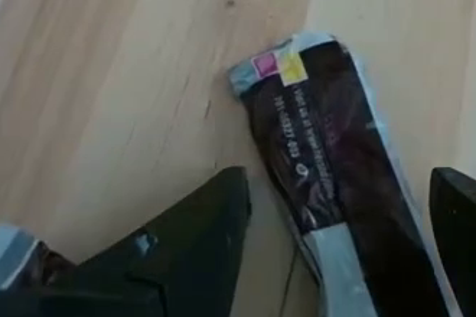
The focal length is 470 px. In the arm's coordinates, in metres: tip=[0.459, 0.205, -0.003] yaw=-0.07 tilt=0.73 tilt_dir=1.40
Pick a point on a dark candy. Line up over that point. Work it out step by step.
Dark candy: pixel (329, 169)
Where the gripper would land: (349, 194)
Offset right in the picture ≈ -0.006 m
Offset up in the picture ≈ 0.003 m
Picture right, in the arm's axes = (cos(yaw), sin(yaw)) = (cos(-0.07), sin(-0.07)) = (0.998, -0.070)
Picture up, in the arm's axes = (-sin(yaw), cos(yaw)) = (0.070, 0.998)
Move = offset right × picture right + offset up × picture up = -0.006 × (0.998, -0.070) + 0.003 × (0.070, 0.998) = (-0.006, 0.003) m
Goal = tip + move = (0.459, 0.205) + (-0.006, 0.003) = (0.453, 0.208) m
Length of the move = √((-0.006)² + 0.003²) = 0.007 m
Already lined up (within 0.02 m)? 0.007 < 0.02, so yes
